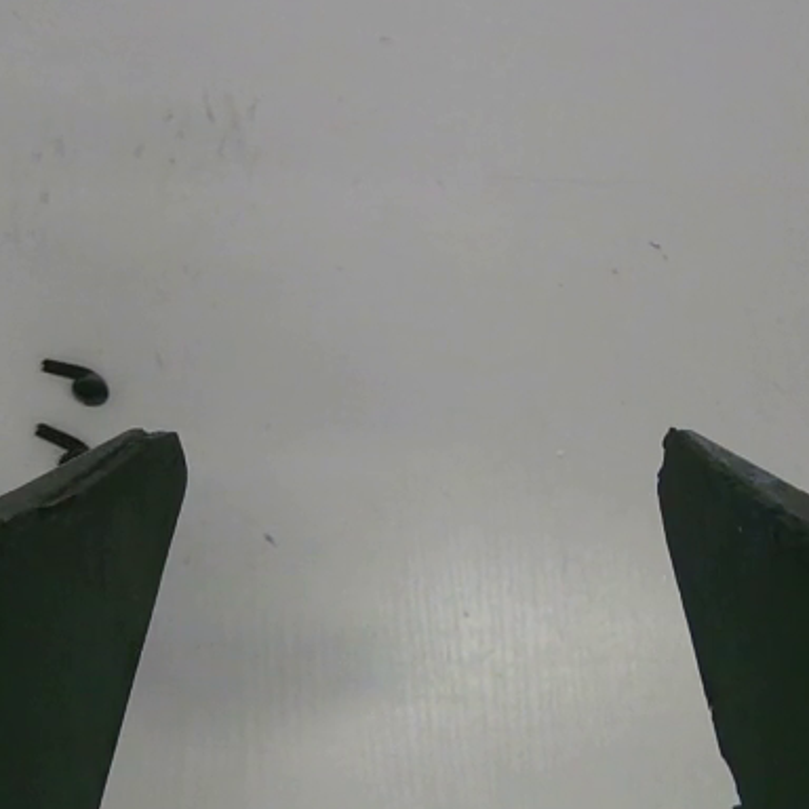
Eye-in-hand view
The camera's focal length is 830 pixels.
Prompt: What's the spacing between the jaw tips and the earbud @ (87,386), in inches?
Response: 9.5

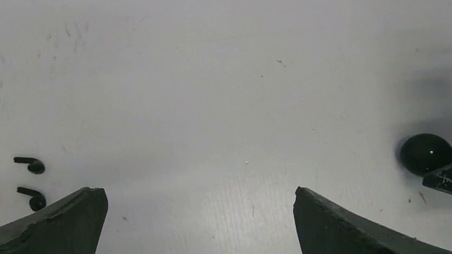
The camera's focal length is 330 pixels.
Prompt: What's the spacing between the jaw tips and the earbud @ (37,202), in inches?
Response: 8.8

